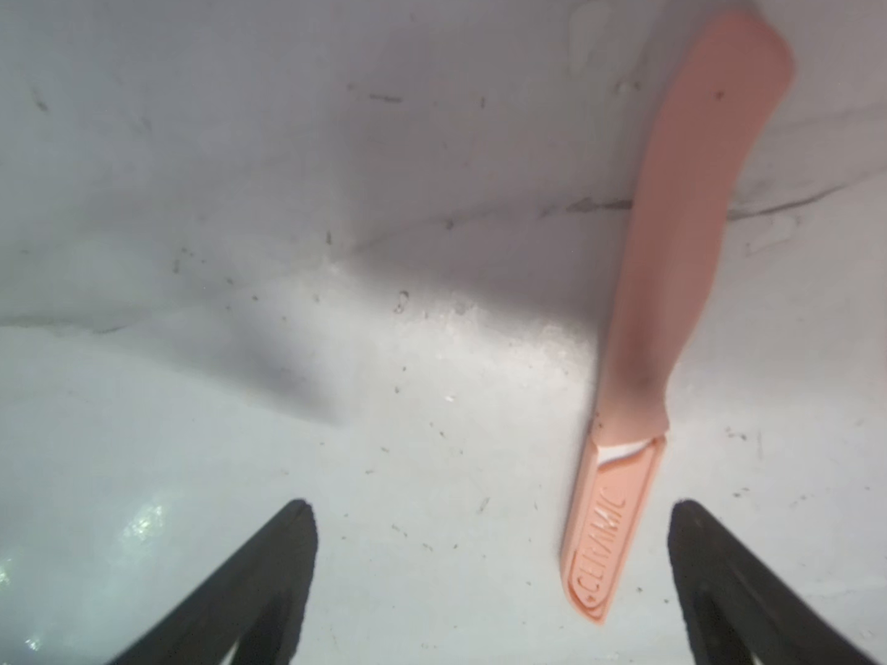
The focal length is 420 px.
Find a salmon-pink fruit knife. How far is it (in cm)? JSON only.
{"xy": [732, 79], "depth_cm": 7.4}
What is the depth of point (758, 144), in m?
0.080
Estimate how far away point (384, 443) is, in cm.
11.5
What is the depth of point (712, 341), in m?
0.101
